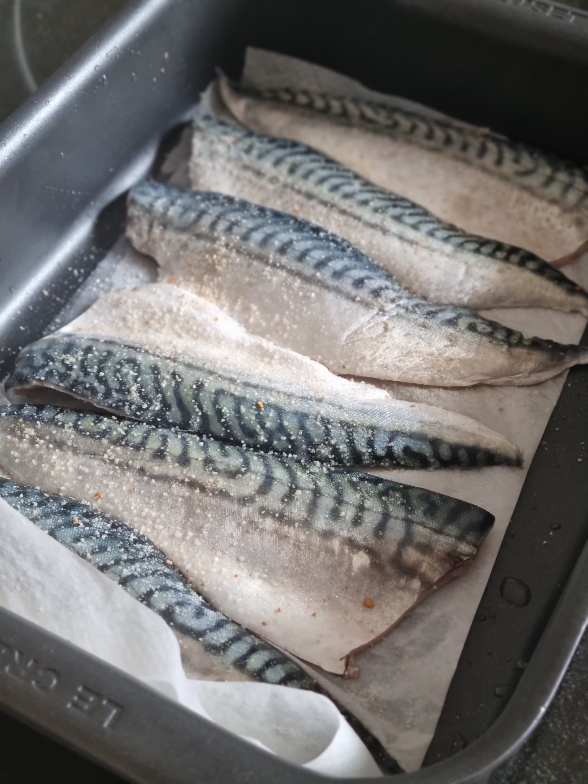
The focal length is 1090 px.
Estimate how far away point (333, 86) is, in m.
0.562
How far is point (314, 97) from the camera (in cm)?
55.2
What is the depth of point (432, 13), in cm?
50.8
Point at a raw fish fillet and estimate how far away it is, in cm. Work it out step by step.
Location: (237, 386)
Opposite edges: (29, 346), (519, 456)
Size in the image = √((519 − 29)² + (456 − 346)²) = 502 px
Physical size ≈ 20.5 cm
Distance from the camera = focal length × physical size ÷ size in the image = 1090 × 20.5 ÷ 502 = 44.5 cm
